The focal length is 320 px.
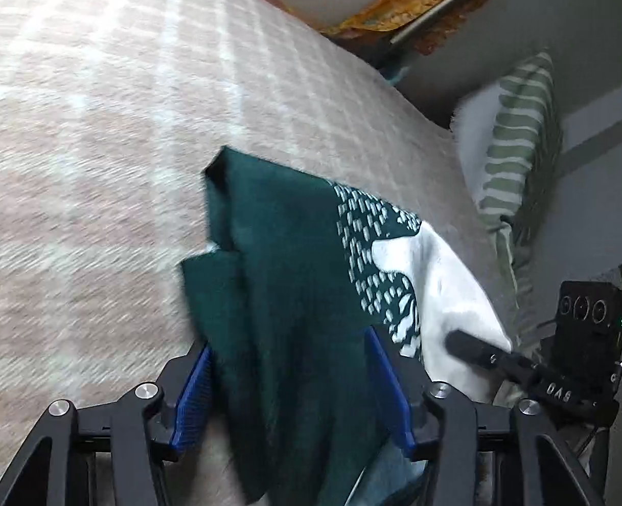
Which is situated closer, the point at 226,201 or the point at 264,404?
the point at 264,404

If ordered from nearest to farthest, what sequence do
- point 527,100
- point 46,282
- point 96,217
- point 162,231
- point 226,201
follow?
point 46,282, point 96,217, point 162,231, point 226,201, point 527,100

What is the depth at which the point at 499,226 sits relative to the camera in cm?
58.6

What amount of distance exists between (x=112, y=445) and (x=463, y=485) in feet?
0.244

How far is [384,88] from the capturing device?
0.436 meters

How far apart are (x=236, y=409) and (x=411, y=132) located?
0.460m

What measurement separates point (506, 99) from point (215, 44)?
650 millimetres

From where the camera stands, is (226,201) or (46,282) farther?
(226,201)

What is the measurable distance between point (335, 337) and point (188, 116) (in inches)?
5.09

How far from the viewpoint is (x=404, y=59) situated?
1.392 feet

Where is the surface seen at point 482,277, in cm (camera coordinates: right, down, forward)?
(28.0, 4.0, 45.6)

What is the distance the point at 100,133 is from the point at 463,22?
521 millimetres

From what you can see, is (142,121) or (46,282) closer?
(46,282)

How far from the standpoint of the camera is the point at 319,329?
0.433ft

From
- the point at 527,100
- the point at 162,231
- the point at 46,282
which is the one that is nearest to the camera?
the point at 46,282

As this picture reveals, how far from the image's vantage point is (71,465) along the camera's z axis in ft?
0.134

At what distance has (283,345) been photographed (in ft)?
0.396

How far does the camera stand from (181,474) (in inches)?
3.20

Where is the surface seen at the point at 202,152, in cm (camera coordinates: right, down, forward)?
(-5.3, -4.9, 14.0)

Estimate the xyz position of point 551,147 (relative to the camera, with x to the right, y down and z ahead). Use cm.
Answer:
(71.5, -30.3, 68.3)

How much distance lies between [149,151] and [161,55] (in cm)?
7.6

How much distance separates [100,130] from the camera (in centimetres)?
10.1

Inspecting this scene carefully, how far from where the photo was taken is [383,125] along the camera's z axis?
35.7 cm
